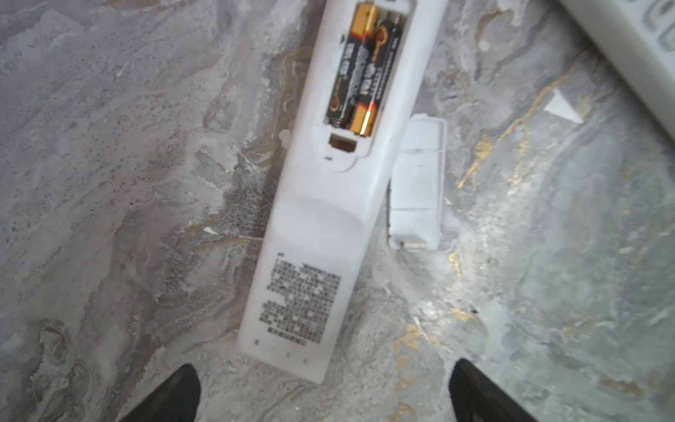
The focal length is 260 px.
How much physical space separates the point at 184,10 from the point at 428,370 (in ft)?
0.710

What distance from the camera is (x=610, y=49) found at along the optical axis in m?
0.120

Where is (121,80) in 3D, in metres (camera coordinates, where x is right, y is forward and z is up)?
(-0.113, 0.135, 0.064)

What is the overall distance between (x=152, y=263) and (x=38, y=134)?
0.090 m

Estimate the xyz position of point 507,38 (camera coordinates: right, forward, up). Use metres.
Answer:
(0.078, 0.131, 0.074)

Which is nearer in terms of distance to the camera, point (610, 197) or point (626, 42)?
point (626, 42)

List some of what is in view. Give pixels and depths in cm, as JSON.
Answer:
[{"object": "remote control", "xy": [322, 227], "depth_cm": 12.1}, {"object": "loose battery cover", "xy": [417, 187], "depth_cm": 13.5}, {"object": "batteries", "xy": [362, 61], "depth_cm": 11.5}]

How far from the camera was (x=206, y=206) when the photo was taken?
5.49 inches

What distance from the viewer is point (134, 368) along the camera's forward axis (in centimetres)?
14.8

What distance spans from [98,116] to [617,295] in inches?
11.15

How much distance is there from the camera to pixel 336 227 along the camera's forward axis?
121 millimetres

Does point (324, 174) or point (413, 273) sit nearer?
point (324, 174)

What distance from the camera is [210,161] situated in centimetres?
13.7

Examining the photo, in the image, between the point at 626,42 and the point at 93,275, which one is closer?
the point at 626,42

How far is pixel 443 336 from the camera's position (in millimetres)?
143

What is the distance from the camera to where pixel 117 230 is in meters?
0.141

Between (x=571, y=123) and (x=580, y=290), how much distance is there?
7.8 centimetres

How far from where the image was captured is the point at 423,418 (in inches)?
5.79
